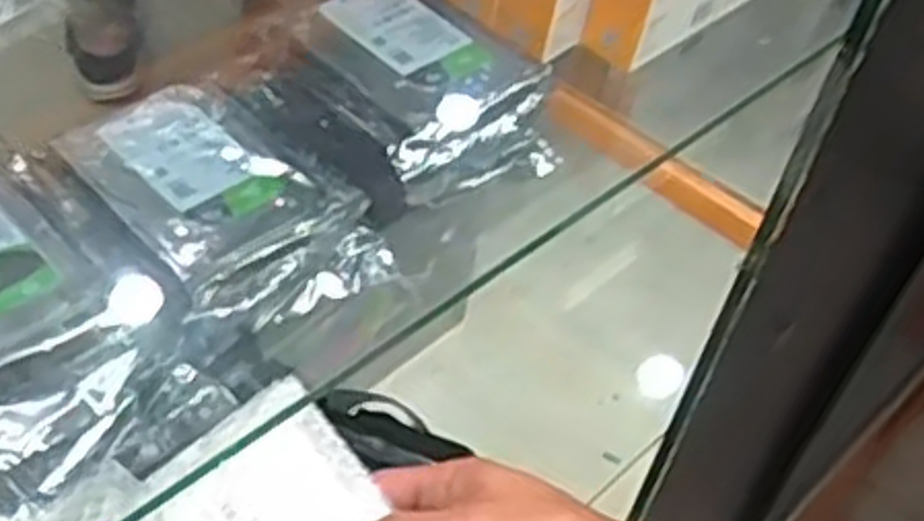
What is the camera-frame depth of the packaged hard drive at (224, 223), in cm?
69.2
